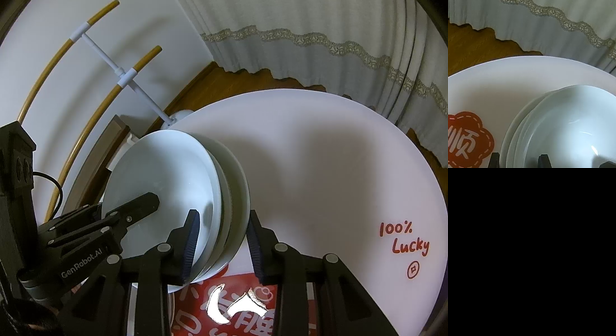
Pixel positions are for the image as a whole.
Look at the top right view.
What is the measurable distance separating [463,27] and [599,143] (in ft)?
4.84

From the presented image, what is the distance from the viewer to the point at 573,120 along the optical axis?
15.5cm

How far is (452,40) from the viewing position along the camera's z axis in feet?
4.06

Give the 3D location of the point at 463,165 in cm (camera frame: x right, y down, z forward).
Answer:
(-8.1, 9.4, 17.5)

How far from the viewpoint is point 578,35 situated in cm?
104.0

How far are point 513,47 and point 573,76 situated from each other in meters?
1.10

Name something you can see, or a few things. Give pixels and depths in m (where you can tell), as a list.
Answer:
- bench (475, 87)
- red flower-shaped sticker (461, 141): 0.191 m

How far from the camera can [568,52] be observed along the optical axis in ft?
3.84

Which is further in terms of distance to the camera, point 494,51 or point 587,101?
point 494,51

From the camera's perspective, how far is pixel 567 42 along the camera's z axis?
112.4cm

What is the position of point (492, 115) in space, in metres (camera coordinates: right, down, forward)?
(-0.053, 0.041, 0.225)

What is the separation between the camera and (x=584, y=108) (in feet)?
0.51

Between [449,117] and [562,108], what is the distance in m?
0.15

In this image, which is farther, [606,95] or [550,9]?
[550,9]

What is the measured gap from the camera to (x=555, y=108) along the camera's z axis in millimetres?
142

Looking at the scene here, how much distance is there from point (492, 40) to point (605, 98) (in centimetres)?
130.6

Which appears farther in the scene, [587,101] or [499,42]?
[499,42]

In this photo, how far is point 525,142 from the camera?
0.11 m
